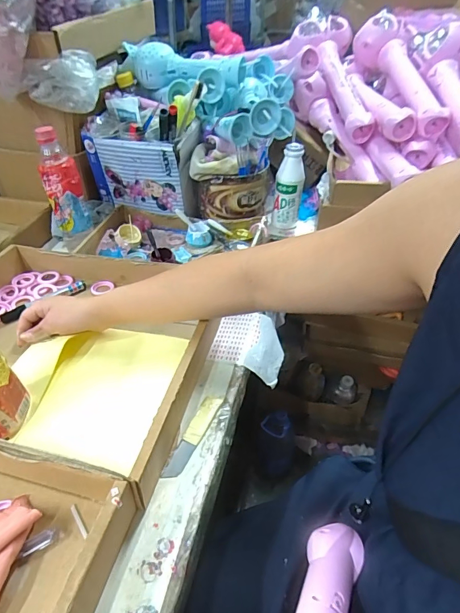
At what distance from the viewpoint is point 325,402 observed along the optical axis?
106.4cm

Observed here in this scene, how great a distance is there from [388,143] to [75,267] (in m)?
0.582

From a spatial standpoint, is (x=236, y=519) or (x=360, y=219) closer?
(x=360, y=219)

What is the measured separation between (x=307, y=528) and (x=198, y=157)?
589mm

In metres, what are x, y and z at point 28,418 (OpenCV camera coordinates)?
(-0.232, 0.129, 0.418)

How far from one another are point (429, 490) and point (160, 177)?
24.36 inches

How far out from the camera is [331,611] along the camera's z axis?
0.284 metres

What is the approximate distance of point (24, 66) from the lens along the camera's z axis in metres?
0.605

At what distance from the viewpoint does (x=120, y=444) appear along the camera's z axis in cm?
41.7

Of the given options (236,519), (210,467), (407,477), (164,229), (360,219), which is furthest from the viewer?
(164,229)

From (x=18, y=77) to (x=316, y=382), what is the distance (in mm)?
889

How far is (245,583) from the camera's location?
0.379 m

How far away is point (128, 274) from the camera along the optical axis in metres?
0.616

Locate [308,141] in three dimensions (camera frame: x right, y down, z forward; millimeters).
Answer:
(153, -329, 845)

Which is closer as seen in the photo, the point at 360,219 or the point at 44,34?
the point at 360,219

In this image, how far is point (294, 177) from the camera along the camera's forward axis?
0.732 meters

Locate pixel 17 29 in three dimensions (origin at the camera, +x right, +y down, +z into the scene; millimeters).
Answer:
(-306, -392, 571)

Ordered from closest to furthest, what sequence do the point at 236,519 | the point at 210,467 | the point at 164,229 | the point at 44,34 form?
the point at 210,467, the point at 236,519, the point at 44,34, the point at 164,229

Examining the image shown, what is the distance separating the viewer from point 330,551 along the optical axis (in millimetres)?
330

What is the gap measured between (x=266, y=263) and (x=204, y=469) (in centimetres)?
22.0

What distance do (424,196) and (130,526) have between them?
349 millimetres

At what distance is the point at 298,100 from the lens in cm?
87.4
